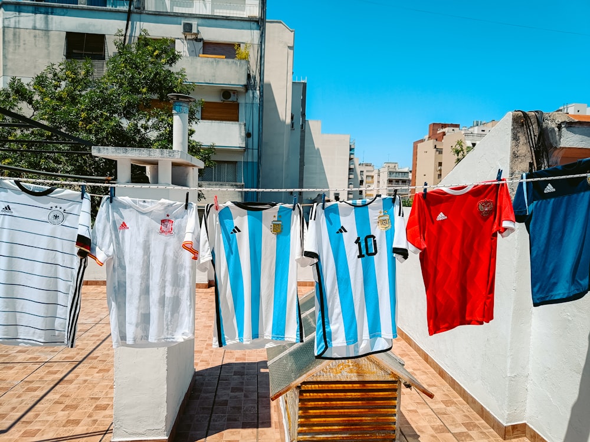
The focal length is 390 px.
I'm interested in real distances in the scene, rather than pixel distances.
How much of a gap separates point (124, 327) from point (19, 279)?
995mm

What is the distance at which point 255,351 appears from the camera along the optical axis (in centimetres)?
786

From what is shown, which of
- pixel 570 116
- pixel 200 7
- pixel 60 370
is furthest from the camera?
pixel 200 7

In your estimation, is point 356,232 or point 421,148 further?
point 421,148

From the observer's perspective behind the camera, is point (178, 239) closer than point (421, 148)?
Yes

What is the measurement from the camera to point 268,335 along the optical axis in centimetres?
375

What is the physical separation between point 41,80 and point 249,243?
12.2m

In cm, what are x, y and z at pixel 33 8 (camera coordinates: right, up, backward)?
(-1118, 908, -1669)

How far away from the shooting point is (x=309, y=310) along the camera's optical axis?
5.15 meters

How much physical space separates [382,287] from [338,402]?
1.26m

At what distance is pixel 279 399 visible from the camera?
217 inches

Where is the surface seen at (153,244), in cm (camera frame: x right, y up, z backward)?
(-132, -22, -363)

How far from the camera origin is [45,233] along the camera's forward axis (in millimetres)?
3451

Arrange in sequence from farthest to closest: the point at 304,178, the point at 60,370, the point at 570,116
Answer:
the point at 304,178 → the point at 60,370 → the point at 570,116

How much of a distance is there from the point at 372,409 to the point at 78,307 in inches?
117

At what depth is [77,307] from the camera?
3.50 metres

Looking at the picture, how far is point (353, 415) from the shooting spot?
3936mm

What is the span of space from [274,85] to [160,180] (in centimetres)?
1765

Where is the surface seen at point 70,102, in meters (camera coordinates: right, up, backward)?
(-6.93, 3.67, -12.06)

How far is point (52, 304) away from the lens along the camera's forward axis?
3.52 meters

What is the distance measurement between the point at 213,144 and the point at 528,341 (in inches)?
495

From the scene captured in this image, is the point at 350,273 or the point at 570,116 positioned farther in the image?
the point at 570,116

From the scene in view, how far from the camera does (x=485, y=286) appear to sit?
142 inches
